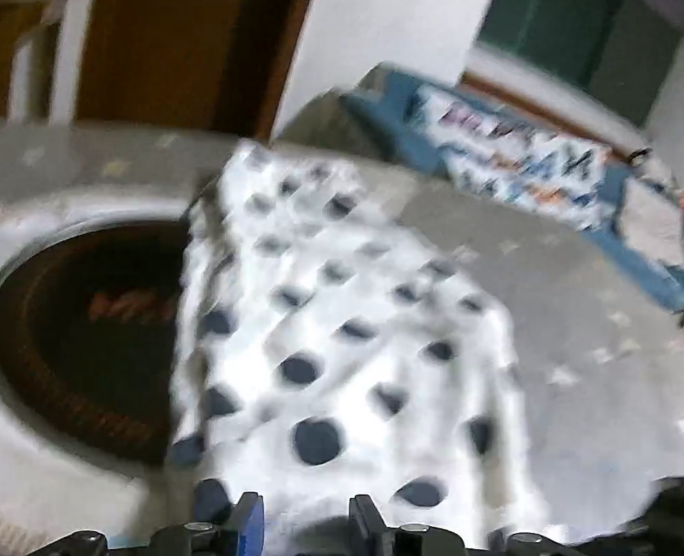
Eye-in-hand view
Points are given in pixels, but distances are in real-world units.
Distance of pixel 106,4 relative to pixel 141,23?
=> roughly 0.27m
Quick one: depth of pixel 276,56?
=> It's roughly 2.07m from the lens.
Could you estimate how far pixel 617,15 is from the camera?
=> It's roughly 2.91m from the lens.
